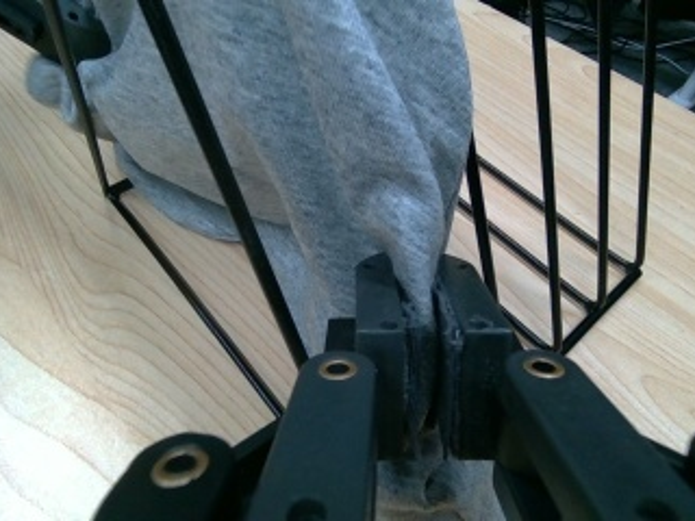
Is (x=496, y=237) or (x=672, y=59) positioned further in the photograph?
(x=672, y=59)

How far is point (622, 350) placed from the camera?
0.616 feet

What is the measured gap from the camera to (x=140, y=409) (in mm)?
171

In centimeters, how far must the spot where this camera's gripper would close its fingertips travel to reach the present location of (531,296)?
11.2

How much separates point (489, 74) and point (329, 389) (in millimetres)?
284

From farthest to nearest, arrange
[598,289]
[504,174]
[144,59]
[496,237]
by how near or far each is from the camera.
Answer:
[504,174], [496,237], [598,289], [144,59]

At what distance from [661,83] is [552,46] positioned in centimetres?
141.0

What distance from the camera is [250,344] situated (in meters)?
0.187

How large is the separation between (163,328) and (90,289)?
3.8cm

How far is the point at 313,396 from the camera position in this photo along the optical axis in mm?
64

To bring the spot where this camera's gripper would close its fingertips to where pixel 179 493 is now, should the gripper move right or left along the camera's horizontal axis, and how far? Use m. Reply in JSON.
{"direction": "left", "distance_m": 0.032}

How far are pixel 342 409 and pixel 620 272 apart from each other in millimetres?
194

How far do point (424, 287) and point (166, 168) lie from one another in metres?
0.135

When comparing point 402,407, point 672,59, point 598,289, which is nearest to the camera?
point 402,407

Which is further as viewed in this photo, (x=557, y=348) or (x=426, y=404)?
(x=557, y=348)

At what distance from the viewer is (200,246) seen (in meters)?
0.213

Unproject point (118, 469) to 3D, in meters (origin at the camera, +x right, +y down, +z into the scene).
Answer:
(-0.076, 0.069, 0.159)

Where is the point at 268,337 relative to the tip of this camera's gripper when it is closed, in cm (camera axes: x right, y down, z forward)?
(-4.5, 2.4, 7.7)

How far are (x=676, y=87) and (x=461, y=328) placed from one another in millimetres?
1720

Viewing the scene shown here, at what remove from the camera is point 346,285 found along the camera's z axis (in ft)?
0.387

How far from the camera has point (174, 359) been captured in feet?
0.597

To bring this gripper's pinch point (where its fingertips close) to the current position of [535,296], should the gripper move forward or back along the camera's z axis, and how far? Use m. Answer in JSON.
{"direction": "forward", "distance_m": 0.090}

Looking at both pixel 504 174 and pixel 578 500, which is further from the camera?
pixel 504 174

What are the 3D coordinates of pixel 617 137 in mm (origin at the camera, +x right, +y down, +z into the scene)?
(156, -71, 264)

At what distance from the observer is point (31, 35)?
0.162 meters

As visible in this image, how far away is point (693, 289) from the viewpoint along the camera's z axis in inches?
8.12

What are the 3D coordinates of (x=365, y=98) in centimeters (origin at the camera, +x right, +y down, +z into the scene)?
(0.3, -3.0, 8.6)
